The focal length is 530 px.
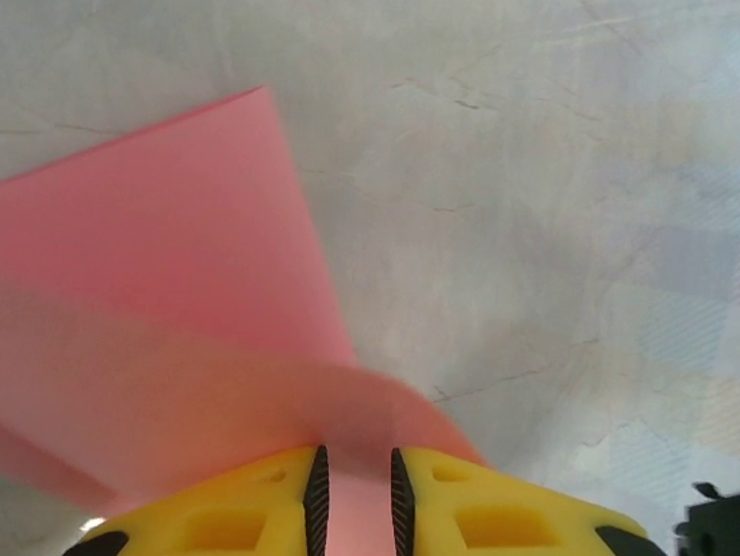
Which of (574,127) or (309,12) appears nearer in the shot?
(309,12)

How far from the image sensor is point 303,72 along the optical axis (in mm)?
101

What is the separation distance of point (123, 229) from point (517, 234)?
11.7 centimetres

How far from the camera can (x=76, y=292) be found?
7.6cm

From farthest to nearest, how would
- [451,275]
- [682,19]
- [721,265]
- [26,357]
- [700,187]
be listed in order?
[721,265] → [700,187] → [682,19] → [451,275] → [26,357]

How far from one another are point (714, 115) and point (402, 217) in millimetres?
232

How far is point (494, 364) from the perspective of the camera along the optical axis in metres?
0.167

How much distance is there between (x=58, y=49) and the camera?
0.073 metres

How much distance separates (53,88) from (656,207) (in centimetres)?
23.9

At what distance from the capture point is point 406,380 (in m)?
0.139

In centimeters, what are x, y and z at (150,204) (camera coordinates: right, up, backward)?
(-3.5, 1.2, -8.3)

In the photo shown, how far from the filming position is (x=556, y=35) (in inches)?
6.24

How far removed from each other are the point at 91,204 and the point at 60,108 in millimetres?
14

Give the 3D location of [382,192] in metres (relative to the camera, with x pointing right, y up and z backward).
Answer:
(0.003, 0.019, -0.121)

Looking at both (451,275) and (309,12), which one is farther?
(451,275)

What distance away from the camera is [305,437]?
0.098 m

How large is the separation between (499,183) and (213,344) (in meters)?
0.096

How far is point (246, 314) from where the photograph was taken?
0.099 m

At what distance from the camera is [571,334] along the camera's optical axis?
20.1 cm

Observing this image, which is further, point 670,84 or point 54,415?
point 670,84

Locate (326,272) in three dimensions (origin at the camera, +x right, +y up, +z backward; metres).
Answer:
(-0.009, 0.001, -0.114)

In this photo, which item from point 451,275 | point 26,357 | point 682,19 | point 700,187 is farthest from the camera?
point 700,187

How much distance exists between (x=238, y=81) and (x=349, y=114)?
1.03 inches
